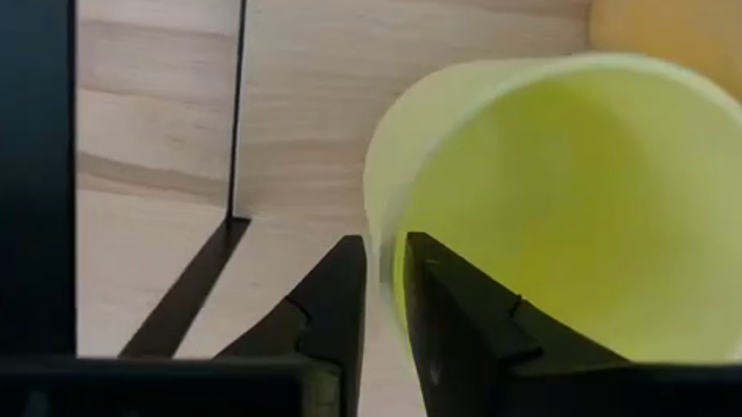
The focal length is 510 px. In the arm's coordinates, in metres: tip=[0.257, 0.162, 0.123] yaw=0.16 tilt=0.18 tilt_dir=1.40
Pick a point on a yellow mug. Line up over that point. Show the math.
Yellow mug: pixel (589, 209)
Spot straight below the gripper: (338, 178)
Gap right in the picture ≈ 0.070 m
Gap up in the picture ≈ 0.000 m
Picture right, in the arm's axes = (cos(yaw), sin(yaw)) = (cos(0.16), sin(0.16)) = (0.987, 0.159)
Picture up, in the arm's axes = (-sin(yaw), cos(yaw)) = (-0.159, 0.987)
Move = gap right × picture right + gap up × picture up = 0.070 × (0.987, 0.159) + 0.000 × (-0.159, 0.987) = (0.069, 0.011) m
Target = tip + move = (0.257, 0.162) + (0.069, 0.011) = (0.326, 0.173) m
Length of the move = √(0.069² + 0.011²) = 0.070 m
Already lined up (within 0.02 m)? 0.070 ≥ 0.02, so no
